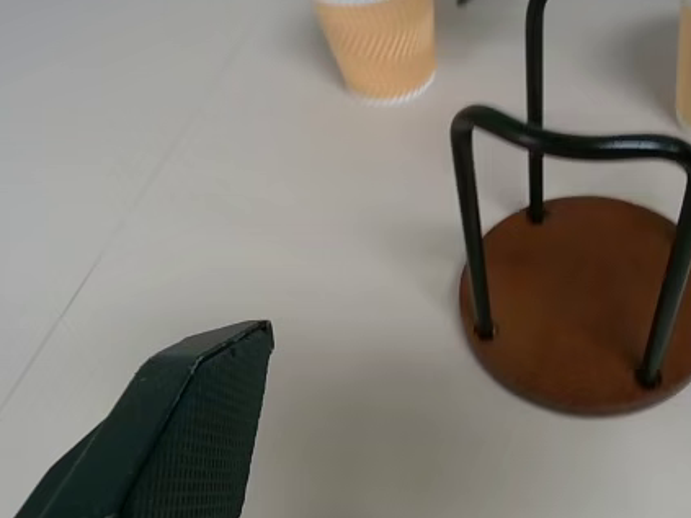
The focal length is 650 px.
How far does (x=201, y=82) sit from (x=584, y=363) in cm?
30.2

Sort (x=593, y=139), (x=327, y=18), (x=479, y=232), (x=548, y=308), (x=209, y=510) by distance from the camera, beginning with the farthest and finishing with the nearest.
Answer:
1. (x=327, y=18)
2. (x=548, y=308)
3. (x=479, y=232)
4. (x=593, y=139)
5. (x=209, y=510)

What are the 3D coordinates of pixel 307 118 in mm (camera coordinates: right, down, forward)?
(-20, -80, 376)

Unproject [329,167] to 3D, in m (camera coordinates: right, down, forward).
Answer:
(-0.008, -0.048, 0.346)

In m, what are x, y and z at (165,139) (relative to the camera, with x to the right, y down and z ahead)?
(-0.105, -0.070, 0.397)

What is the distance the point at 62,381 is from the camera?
12.05 inches

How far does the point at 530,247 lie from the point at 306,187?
0.126 metres

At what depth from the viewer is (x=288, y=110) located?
38.4 cm

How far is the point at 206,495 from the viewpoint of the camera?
0.077 metres

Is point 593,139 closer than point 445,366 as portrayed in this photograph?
Yes

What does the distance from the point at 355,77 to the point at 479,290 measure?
18.4cm

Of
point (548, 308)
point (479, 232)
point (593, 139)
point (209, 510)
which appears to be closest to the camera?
point (209, 510)

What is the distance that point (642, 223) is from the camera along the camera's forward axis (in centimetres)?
26.5

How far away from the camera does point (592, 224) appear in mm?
271

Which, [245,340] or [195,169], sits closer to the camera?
[245,340]

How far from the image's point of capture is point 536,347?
0.792ft

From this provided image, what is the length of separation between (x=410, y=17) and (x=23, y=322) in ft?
0.810

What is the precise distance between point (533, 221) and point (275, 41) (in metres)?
0.234

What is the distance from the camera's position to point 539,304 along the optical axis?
253mm

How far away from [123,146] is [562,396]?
29.8 cm

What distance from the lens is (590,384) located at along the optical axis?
22.7 centimetres

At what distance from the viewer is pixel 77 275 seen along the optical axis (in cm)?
34.5

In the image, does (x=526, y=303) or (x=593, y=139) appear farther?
(x=526, y=303)
